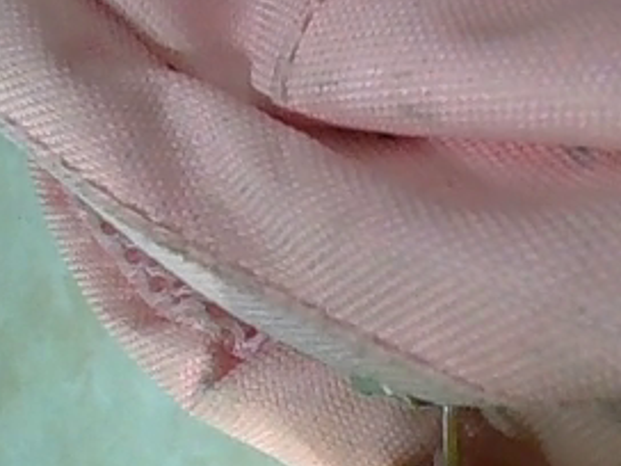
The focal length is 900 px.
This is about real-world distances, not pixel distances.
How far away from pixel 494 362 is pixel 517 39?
0.026 m

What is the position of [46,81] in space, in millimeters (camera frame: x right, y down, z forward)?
(-25, -15, 90)

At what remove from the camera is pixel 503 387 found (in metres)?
0.069

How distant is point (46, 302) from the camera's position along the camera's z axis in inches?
7.69

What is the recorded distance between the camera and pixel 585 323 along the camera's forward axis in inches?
2.54

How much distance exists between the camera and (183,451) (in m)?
0.164

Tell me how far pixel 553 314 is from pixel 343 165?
0.078 feet

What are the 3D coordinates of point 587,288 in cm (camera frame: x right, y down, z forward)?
(2.1, 0.4, 6.5)

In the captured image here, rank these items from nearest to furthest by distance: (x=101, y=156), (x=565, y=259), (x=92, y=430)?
(x=565, y=259) → (x=101, y=156) → (x=92, y=430)

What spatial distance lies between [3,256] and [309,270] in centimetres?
14.6

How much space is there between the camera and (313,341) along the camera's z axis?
79 millimetres

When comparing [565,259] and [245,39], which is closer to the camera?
[565,259]

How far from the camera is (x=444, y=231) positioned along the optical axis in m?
0.072

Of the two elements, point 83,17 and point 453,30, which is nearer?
point 453,30

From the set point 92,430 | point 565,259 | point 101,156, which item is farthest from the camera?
point 92,430

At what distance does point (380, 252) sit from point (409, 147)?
0.038ft

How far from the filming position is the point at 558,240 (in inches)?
2.64

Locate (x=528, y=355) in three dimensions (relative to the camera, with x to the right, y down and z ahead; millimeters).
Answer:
(17, 9, 67)

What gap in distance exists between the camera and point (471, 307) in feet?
0.227

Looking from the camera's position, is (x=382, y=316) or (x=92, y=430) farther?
(x=92, y=430)

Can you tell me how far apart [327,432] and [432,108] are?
38mm

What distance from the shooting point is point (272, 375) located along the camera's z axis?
3.86 inches

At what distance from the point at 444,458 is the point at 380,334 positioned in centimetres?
1.9
